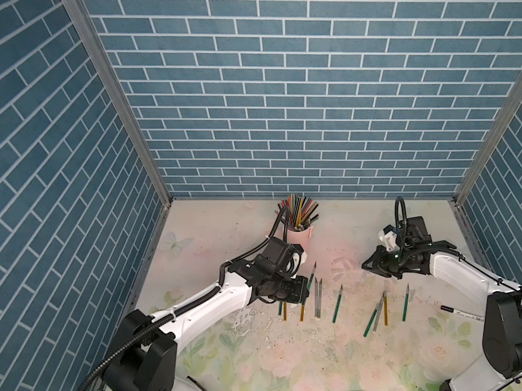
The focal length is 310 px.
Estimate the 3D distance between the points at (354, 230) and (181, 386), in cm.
76.7
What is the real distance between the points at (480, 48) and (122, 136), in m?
1.095
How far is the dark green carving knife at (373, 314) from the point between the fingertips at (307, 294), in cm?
23.2
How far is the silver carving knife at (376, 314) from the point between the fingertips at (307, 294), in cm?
24.0
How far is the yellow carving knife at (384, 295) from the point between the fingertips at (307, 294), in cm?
27.7
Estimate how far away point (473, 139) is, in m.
1.067
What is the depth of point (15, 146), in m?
0.601
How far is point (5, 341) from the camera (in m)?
0.585
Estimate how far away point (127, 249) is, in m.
1.001
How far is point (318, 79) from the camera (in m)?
0.905
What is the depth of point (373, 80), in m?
0.907
